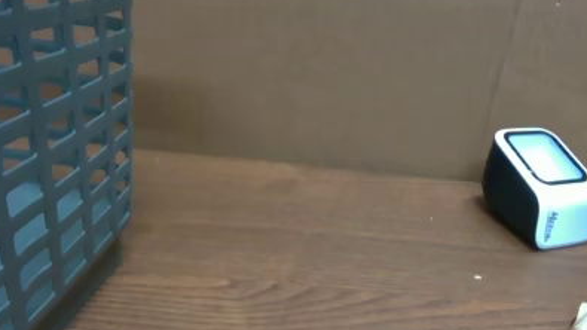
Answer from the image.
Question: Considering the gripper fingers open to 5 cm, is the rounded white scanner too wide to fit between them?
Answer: yes

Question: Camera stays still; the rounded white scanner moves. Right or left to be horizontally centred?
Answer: left

